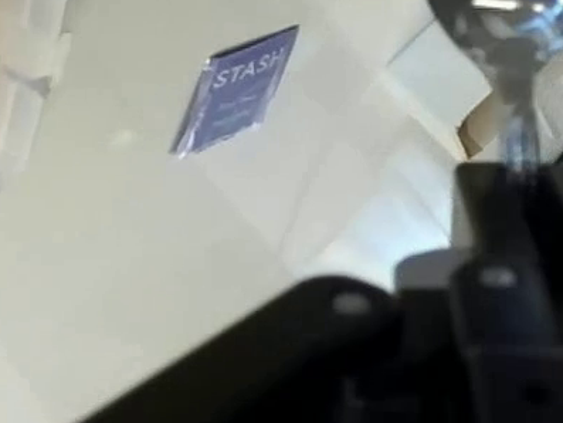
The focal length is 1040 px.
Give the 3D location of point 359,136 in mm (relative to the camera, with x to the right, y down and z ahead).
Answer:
(58, -56, 765)

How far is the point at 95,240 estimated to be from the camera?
57.4 cm

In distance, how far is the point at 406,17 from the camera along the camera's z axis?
64.0 centimetres

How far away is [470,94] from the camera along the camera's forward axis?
77.8cm

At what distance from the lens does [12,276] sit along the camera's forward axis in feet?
1.751

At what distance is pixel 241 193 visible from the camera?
0.679 m

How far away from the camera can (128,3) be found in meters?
0.416

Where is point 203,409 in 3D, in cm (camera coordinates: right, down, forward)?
(-0.7, 1.9, 10.2)

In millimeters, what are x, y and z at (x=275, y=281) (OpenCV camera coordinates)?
(-4, 59, 903)

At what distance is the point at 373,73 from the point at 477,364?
58.7 cm

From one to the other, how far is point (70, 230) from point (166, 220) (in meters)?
0.094

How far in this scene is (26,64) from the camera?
349 mm

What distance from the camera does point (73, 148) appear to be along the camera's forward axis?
1.557ft

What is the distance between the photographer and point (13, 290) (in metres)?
0.548

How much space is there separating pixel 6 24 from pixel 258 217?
418 millimetres
